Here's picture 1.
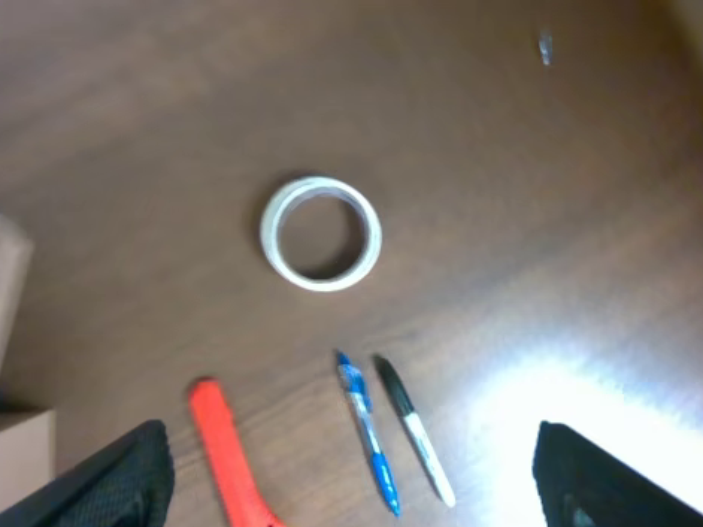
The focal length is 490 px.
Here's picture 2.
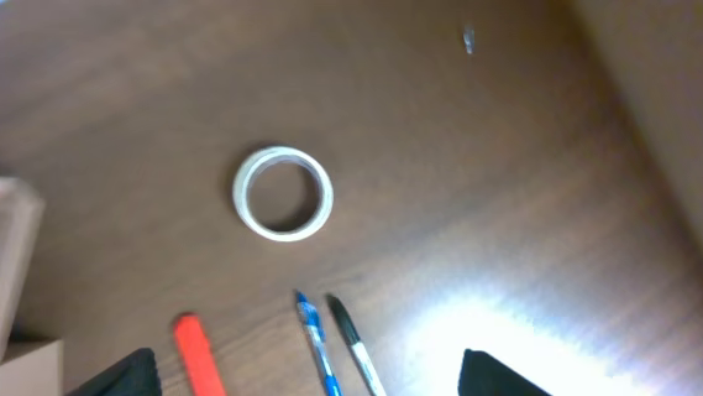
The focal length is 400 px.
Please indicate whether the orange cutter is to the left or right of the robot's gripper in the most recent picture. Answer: left
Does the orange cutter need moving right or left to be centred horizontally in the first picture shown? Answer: right
